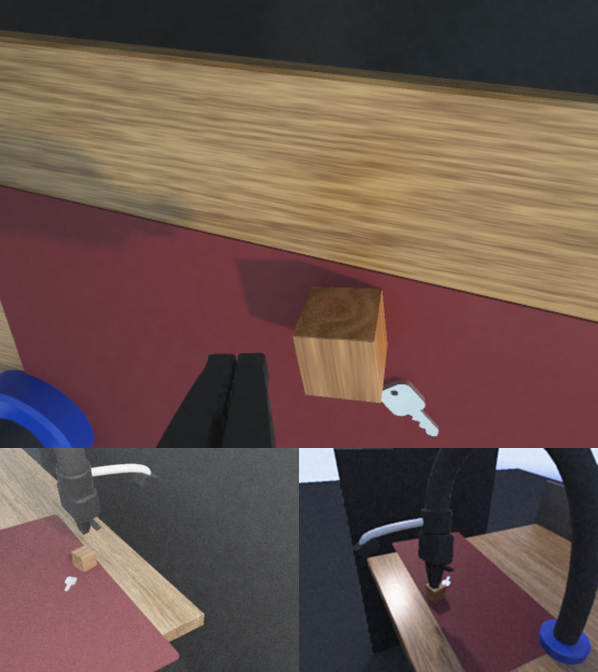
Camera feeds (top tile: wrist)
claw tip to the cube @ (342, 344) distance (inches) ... 1.6
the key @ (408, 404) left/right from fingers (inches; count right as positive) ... 2.8
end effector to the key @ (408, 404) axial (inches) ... 1.1
